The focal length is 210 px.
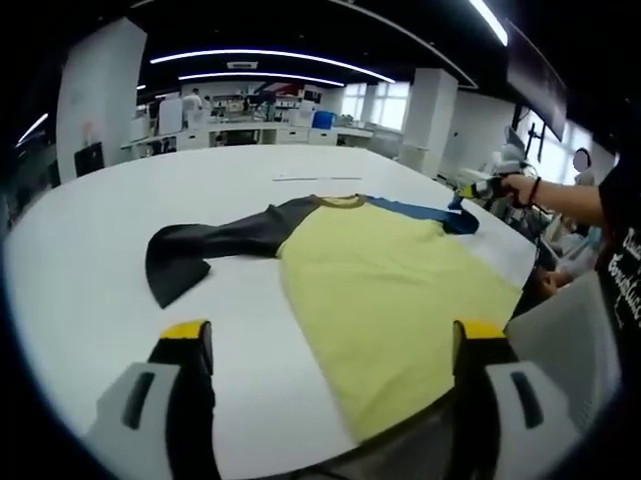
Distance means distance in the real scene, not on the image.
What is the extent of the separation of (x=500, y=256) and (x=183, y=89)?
25.417ft

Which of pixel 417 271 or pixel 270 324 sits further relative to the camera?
pixel 417 271

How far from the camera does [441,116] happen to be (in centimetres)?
350.3

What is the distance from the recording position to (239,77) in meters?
4.783

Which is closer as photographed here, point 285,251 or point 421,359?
point 421,359

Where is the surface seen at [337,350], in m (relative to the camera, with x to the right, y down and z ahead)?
(0.007, 0.111, 0.186)

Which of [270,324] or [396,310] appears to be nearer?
[270,324]

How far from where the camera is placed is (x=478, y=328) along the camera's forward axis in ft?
0.261

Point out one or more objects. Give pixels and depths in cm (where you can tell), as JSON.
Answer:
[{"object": "shirt", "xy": [391, 290], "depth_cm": 26.6}, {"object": "white table", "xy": [120, 230]}]

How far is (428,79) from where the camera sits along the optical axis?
10.738ft

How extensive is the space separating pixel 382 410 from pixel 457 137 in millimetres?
5681

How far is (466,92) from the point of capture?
3.504 metres

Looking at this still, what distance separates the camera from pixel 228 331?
182 mm

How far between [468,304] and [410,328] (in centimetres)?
11.8

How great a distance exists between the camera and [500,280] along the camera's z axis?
0.308 m

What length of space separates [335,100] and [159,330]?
775.5 centimetres

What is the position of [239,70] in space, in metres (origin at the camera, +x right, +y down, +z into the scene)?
(-2.679, -4.965, 4.416)

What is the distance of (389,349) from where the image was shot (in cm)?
19.0
